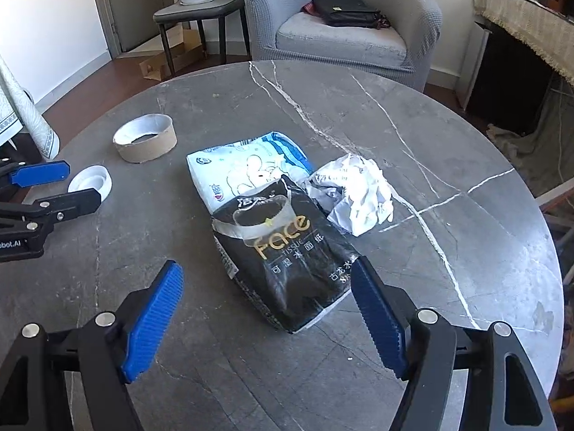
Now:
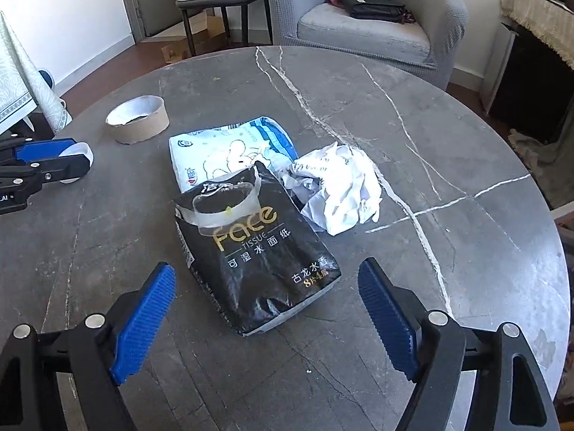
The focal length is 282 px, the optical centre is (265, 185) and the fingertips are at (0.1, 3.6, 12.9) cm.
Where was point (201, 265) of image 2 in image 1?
[245, 275]
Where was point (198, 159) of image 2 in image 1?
[221, 176]
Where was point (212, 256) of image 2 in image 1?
[256, 265]
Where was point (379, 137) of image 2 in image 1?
[378, 145]
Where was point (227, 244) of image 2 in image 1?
[269, 252]
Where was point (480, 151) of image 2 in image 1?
[469, 152]
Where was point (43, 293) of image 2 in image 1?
[69, 319]
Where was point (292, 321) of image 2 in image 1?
[328, 316]
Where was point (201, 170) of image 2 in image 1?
[225, 185]
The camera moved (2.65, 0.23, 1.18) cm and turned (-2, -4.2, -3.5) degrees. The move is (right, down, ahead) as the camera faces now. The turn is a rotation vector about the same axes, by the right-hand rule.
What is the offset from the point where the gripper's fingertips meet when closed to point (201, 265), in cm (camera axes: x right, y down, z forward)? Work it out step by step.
Match in image 1: (245, 275)
Lens distortion: small
Corrected for the turn = (245, 275) rotated by (2, 4.2, 3.5) degrees = (261, 263)
Parallax in x = 261 - 201 = 60 px
Pixels from centre = 261 - 265 = -4 px
Depth = (focal length · move right - pixels from centre · move ahead) / parallax = (282 · 2.65 - (-4) · 1.18) / 60 = (747.3 - (-4.72)) / 60 = 752.02 / 60 = 12.5 cm
Right of the camera ≈ -3.0 cm
Down from the camera ≈ 3.7 cm
From the fingertips = (right, down, depth) - fingertips = (-3.0, 3.7, 12.5) - (0.1, 3.6, 12.9) = (-3.1, 0.1, -0.4) cm
Would closing now pinch that exact spot? maybe
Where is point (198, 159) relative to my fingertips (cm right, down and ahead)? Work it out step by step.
Match in image 1: (221, 176)
Lens distortion: small
Corrected for the turn = (221, 176) rotated by (2, 4.2, 3.5) degrees = (243, 164)
Parallax in x = 243 - 198 = 45 px
Pixels from centre = 243 - 265 = -22 px
Depth = (focal length · move right - pixels from centre · move ahead) / parallax = (282 · 2.65 - (-22) · 1.18) / 45 = (747.3 - (-25.96)) / 45 = 773.26 / 45 = 17.2 cm
Right of the camera = (x - centre x) · depth / focal length = (198 - 265) · 17.2 / 282 = -4.1 cm
Down from the camera = (y - centre y) · depth / focal length = (159 - 185) · 17.2 / 282 = -1.6 cm
From the fingertips = (right, down, depth) - fingertips = (-4.1, -1.6, 17.2) - (0.1, 3.6, 12.9) = (-4.2, -5.2, 4.3) cm
Would closing now pinch that exact spot? no
